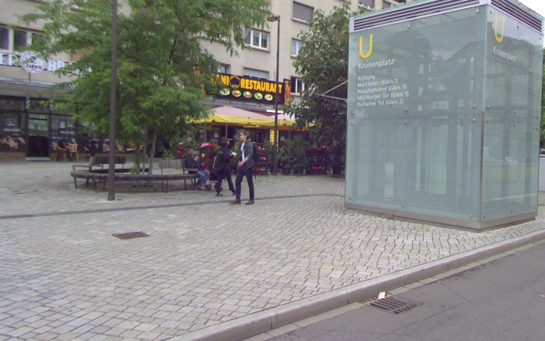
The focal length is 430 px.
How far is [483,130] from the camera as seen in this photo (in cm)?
743

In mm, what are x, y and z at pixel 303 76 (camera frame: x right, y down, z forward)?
(1546, -4419, 20806)

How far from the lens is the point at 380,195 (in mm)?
9434

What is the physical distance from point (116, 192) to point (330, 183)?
7946mm

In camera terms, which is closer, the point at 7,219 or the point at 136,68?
the point at 7,219

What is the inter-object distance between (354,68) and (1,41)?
63.8ft

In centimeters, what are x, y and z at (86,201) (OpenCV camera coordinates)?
(-434, 69, 1062)

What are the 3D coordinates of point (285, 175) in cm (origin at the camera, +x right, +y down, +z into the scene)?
(63, 24, 1939)

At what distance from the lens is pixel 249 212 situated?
32.3 feet

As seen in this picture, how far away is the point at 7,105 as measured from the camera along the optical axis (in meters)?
24.8

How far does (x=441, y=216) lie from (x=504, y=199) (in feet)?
4.19

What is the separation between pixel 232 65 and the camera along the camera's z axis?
2946 cm

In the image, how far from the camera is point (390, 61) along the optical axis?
9.14m

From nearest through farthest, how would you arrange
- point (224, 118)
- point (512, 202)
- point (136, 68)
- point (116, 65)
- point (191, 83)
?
point (512, 202)
point (116, 65)
point (136, 68)
point (191, 83)
point (224, 118)

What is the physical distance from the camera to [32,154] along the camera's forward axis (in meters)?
25.7

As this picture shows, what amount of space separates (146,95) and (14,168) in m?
9.14

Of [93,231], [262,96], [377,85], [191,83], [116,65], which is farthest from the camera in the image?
[262,96]

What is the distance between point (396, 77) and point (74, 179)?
9438mm

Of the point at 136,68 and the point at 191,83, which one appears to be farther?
the point at 191,83

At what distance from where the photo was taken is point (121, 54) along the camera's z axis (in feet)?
43.6

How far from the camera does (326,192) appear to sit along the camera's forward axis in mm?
14023

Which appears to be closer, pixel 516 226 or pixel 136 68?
pixel 516 226

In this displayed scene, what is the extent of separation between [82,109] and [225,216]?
16.8 ft
